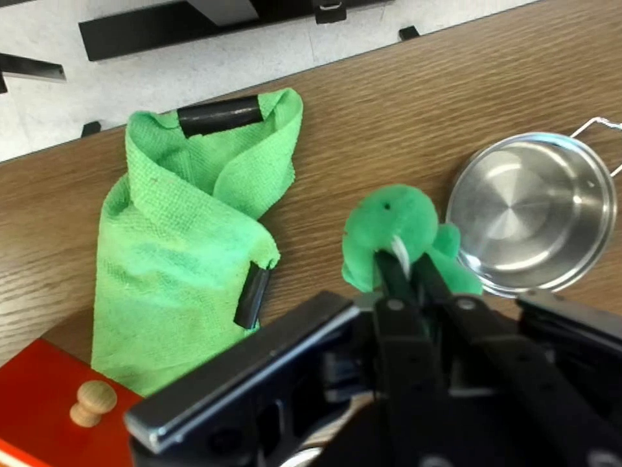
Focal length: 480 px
### what is distance of point (510, 233) to the camera
Report lengths in cm.
30.3

### How far is point (618, 309) from me, looking through this camera? Report lengths in cm.
32.0

### Checking: how far is point (203, 244) from point (471, 192)? Report lengths in cm.
16.5

### Where along the depth axis is point (227, 339), counting from the camera? Report lengths in cm.
32.5

### Point (118, 138) vs point (385, 331), which is nearer the lens?
point (385, 331)

### Depth estimate for point (203, 244), please. Report lengths in cm.
26.9

### How far apart are point (118, 138) and point (510, 233) in real space, point to point? Report lengths in cm.
25.6

